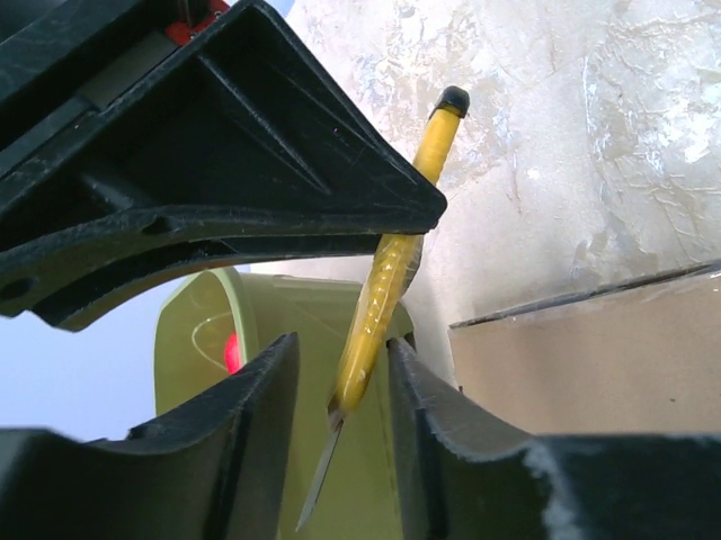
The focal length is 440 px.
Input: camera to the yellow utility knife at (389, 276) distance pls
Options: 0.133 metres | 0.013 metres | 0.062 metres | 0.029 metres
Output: 0.133 metres
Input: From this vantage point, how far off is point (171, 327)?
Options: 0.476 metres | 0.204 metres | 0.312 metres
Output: 0.476 metres
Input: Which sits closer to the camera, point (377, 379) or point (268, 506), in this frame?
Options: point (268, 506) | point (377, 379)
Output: point (268, 506)
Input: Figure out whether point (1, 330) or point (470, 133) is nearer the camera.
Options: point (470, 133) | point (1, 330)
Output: point (470, 133)
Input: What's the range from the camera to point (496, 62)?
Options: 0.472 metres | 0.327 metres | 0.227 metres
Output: 0.327 metres
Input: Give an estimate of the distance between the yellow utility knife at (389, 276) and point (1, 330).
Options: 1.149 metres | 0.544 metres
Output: 0.544 metres
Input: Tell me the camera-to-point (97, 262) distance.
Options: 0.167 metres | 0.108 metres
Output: 0.108 metres
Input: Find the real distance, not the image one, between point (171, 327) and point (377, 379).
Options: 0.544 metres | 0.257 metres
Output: 0.257 metres
